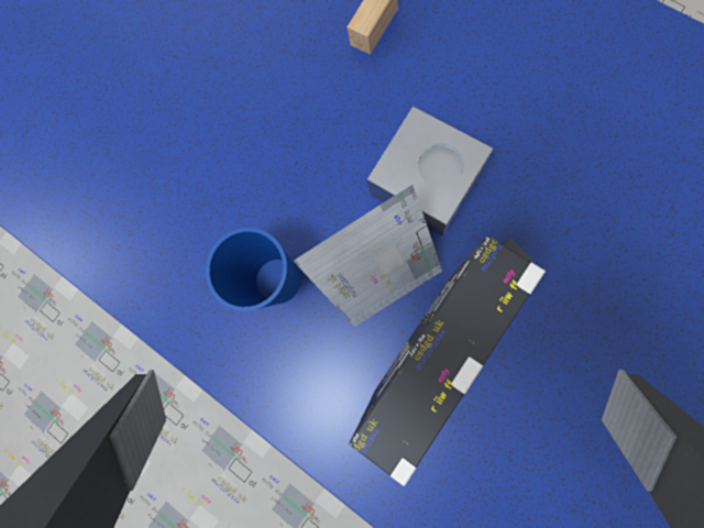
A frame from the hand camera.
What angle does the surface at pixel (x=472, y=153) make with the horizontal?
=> 0°
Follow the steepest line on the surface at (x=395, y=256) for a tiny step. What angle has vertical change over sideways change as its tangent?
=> 67°
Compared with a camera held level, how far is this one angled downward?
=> 80°
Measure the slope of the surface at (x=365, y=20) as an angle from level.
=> 0°
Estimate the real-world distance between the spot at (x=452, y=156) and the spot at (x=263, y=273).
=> 210 mm
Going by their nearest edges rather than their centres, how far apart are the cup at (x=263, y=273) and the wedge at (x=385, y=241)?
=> 14 mm
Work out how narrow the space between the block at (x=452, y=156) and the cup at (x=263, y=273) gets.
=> 96 mm
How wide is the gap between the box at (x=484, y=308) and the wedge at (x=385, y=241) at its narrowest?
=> 9 mm
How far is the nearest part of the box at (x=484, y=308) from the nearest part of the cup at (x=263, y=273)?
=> 104 mm
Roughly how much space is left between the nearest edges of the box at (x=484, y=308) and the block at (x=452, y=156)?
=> 40 mm
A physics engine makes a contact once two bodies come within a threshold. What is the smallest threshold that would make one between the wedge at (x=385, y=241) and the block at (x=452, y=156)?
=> 5 mm
